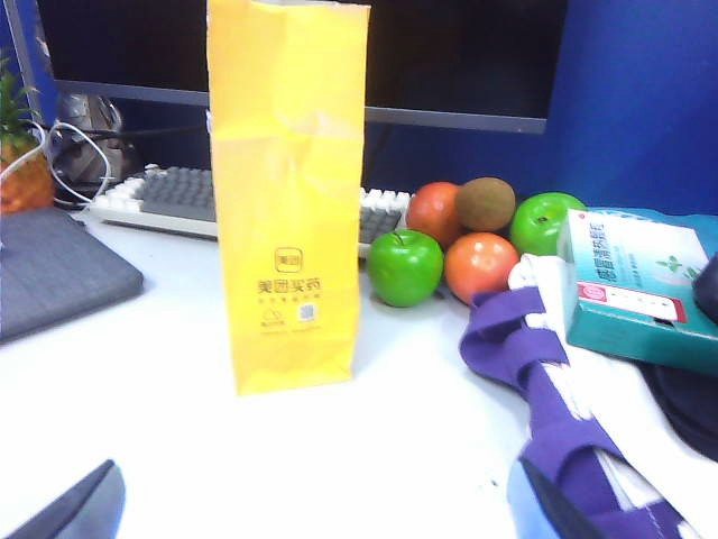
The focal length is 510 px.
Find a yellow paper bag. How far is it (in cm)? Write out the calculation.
Location: (287, 64)
Endpoints: (215, 196), (357, 196)
Span in pixels = 357 - 215 = 142 px
Physical span: about 9.2 cm
Depth = focal length * physical span / span in pixels = 510 * 9.2 / 142 = 33.0 cm
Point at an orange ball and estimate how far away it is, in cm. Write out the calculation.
Location: (479, 261)
Endpoints: (446, 276), (515, 250)
Span in pixels = sqrt((515 - 446)^2 + (276 - 250)^2) = 74 px
Physical span: about 7.3 cm
Depth = focal length * physical span / span in pixels = 510 * 7.3 / 74 = 50.3 cm
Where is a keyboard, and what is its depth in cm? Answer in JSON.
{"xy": [171, 199], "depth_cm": 69.4}
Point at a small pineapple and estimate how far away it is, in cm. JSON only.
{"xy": [26, 190], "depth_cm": 67.7}
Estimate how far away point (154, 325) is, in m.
0.493
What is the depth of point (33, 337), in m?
0.466
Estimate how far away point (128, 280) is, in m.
0.527
